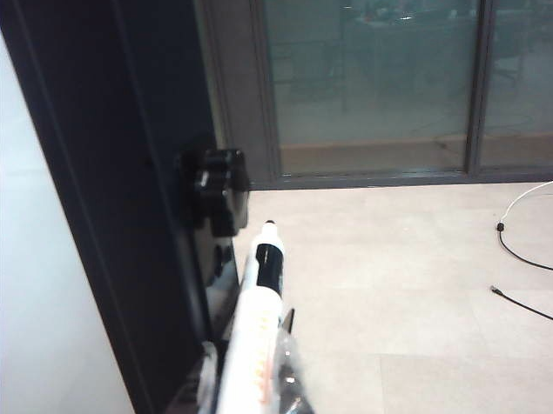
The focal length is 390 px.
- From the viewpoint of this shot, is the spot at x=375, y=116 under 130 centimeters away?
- no
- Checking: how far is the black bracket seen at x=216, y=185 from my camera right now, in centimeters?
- 9.3 centimeters
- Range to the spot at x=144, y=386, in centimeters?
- 11.4 centimeters
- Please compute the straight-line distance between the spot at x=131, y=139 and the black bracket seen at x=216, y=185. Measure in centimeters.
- 2.2 centimeters
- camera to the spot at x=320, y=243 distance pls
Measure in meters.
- 1.719 meters
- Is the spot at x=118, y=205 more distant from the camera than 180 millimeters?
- no
